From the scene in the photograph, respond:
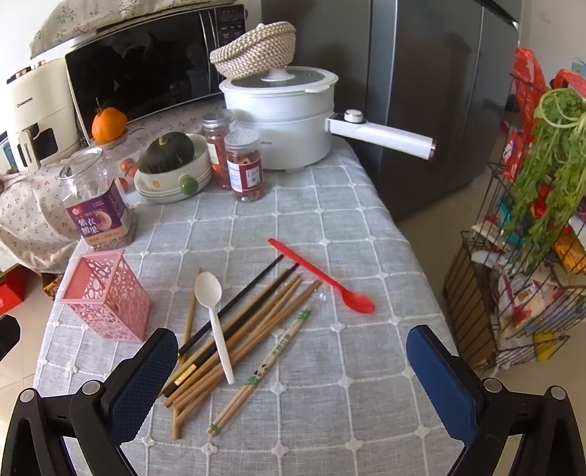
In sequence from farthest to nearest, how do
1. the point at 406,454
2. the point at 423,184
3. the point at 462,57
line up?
the point at 423,184, the point at 462,57, the point at 406,454

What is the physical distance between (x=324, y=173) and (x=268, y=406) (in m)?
0.437

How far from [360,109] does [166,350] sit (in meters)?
0.656

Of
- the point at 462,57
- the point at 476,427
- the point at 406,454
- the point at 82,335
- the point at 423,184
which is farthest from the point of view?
the point at 423,184

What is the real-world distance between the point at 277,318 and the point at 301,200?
236mm

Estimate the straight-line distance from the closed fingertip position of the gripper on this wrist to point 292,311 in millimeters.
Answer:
202

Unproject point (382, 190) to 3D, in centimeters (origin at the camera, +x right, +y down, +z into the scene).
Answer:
(24.2, -15.3, 69.8)

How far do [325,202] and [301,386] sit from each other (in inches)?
12.30

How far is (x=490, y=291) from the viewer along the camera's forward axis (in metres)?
0.440

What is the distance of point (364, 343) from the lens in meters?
0.290

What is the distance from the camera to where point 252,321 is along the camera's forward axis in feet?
1.019

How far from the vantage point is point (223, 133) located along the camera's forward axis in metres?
0.420

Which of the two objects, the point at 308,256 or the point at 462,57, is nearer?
the point at 308,256

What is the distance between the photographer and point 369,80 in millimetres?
516

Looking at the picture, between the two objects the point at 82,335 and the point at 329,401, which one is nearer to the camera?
the point at 329,401

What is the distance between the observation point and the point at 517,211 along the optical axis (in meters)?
0.262

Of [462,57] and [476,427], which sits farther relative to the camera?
[462,57]

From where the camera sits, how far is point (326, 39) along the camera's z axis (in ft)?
1.791

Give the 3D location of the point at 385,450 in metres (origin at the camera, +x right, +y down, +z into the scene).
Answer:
(0.090, 0.201, 0.197)

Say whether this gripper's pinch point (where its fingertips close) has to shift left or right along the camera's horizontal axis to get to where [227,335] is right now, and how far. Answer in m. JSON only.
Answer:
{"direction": "left", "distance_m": 0.080}

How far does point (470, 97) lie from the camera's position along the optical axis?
2.182ft

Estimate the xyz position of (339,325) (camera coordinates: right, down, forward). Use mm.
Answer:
(54, 95, 309)

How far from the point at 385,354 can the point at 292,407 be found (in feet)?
0.391

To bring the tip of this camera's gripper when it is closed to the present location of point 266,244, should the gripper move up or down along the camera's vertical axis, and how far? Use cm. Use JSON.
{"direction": "up", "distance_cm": 3.9}

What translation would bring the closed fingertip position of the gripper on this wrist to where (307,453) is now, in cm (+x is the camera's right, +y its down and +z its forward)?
(1.2, 16.4, 7.4)

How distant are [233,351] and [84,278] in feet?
0.702

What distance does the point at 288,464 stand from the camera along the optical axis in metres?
0.195
